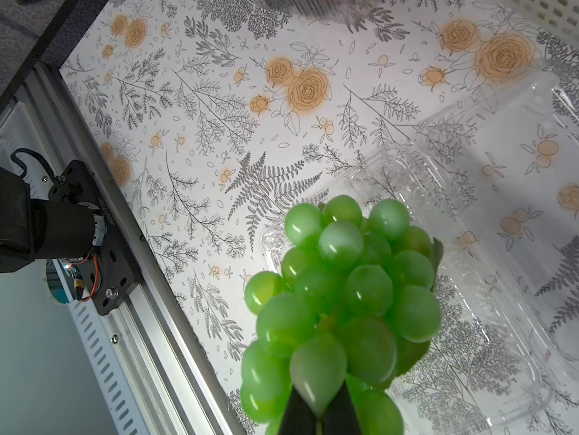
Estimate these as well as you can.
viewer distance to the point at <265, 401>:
88 mm
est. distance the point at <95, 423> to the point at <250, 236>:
282 mm
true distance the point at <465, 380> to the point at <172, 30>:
472 mm
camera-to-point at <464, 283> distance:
212 mm
